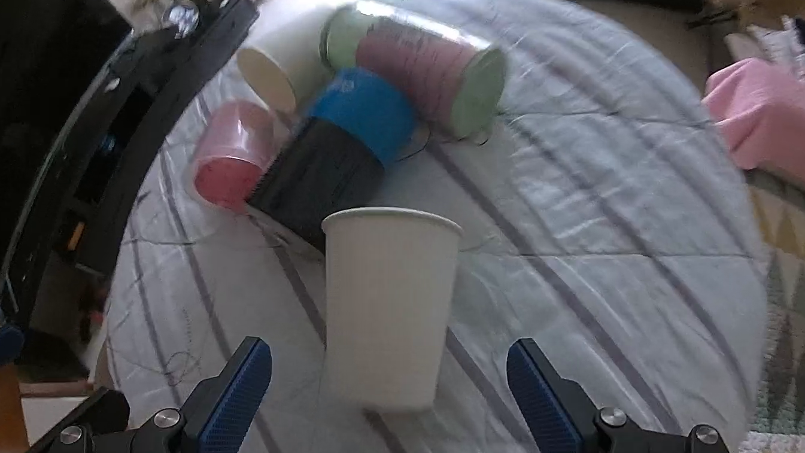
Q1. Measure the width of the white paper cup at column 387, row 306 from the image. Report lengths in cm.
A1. 6.0 cm

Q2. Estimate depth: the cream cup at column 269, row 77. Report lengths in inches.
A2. 10.1 in

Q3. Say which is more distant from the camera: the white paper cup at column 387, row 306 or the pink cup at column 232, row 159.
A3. the pink cup

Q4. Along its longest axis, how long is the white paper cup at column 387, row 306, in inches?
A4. 3.6 in

